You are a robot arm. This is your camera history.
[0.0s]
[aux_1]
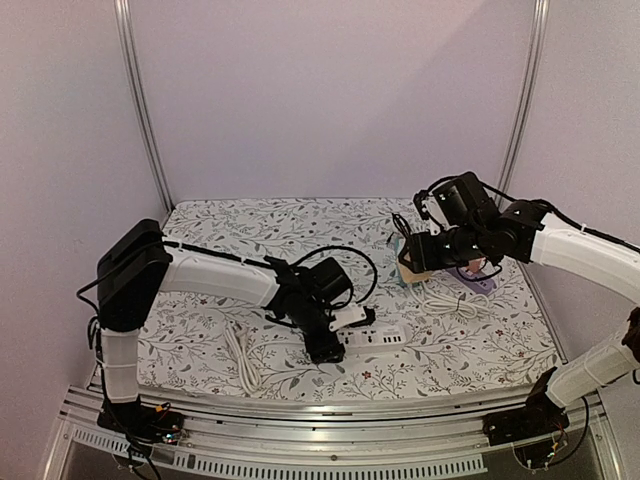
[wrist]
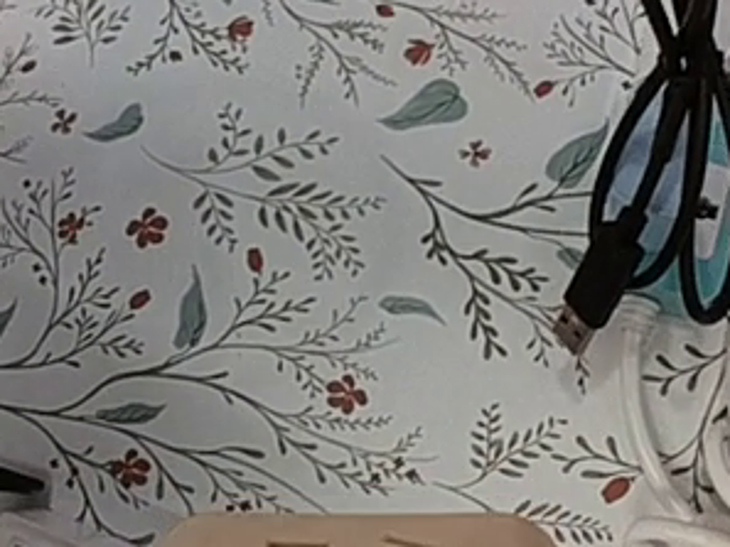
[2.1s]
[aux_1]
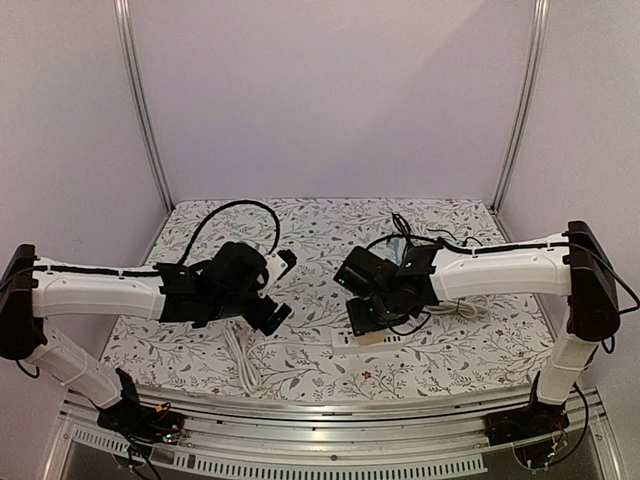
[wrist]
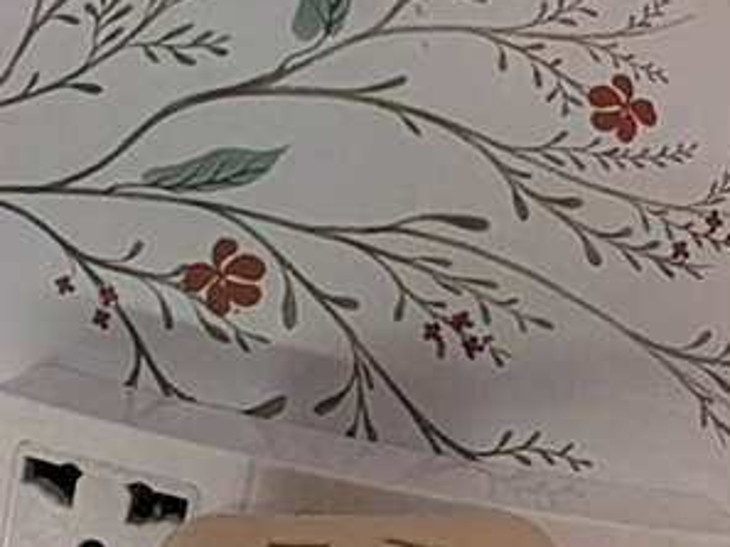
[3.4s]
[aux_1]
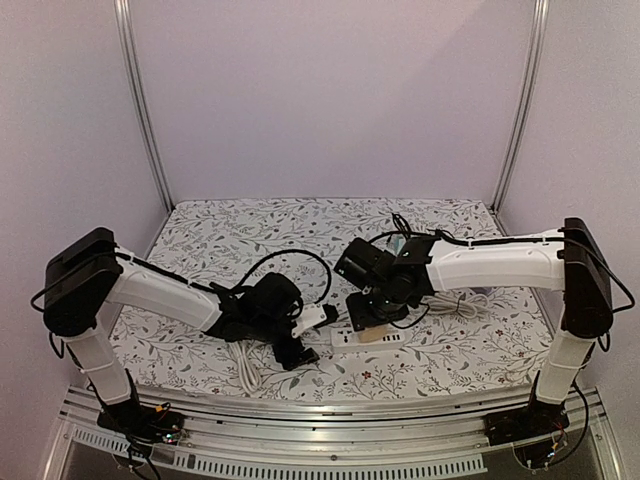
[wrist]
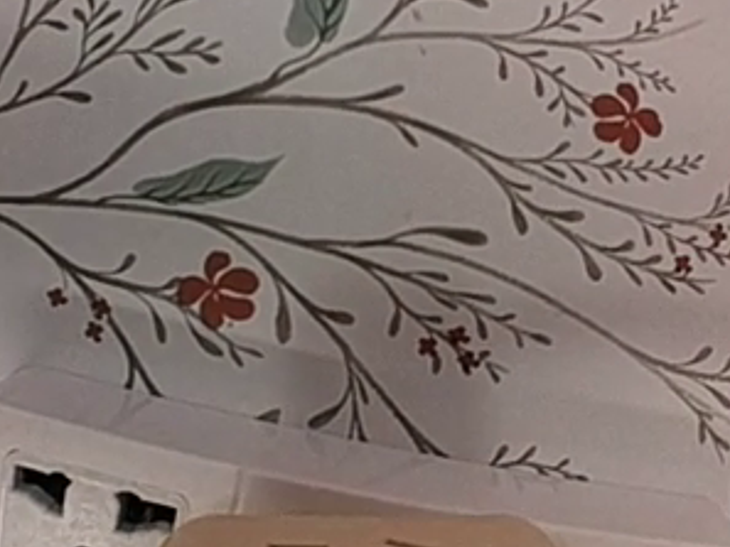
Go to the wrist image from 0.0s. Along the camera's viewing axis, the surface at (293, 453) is 29.9 centimeters out.
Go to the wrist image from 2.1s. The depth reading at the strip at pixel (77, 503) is 13.6 centimeters.
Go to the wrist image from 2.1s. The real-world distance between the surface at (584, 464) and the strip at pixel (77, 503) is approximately 10.0 centimeters.
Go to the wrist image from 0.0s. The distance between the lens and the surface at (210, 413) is 30.7 centimeters.
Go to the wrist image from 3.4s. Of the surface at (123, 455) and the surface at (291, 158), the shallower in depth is the surface at (123, 455).
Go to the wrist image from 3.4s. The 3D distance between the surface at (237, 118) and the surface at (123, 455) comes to 6.8 centimeters.
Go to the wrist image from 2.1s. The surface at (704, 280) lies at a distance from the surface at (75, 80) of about 13.9 centimeters.
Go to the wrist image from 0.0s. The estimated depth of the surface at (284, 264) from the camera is 31.6 centimeters.
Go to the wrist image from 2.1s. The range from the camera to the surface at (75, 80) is 16.5 centimeters.
